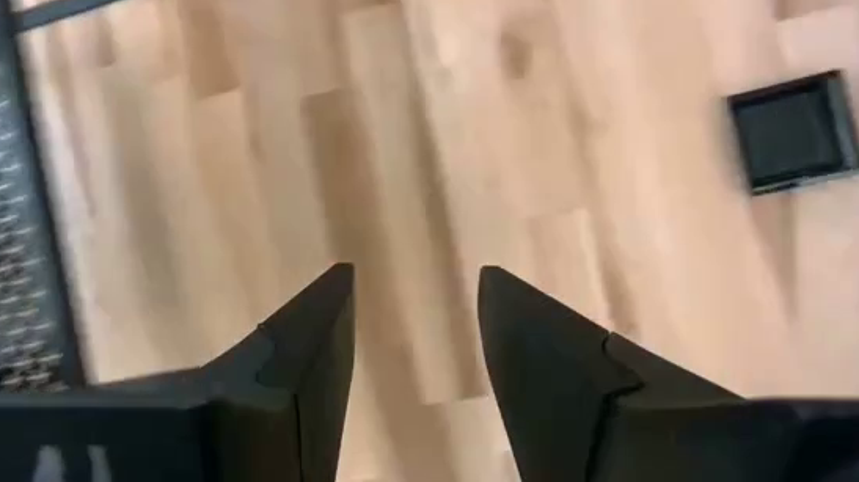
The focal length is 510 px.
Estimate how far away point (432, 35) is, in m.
0.349
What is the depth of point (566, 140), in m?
0.336
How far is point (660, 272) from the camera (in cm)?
32.7
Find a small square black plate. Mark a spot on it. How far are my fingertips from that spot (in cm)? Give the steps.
Where the fingertips would meet: at (426, 292), depth ~ 11.0 cm
Small square black plate: at (800, 143), depth ~ 30.5 cm
Forward = object depth - fingertip depth = 30.5 - 11.0 = 19.5 cm
Right of the fingertips ~ 24.6 cm
Down from the fingertips ~ -5.5 cm
Distance = sqrt(forward**2 + right**2 + down**2) = sqrt(19.5**2 + 24.6**2 + (-5.5)**2) = 31.9 cm
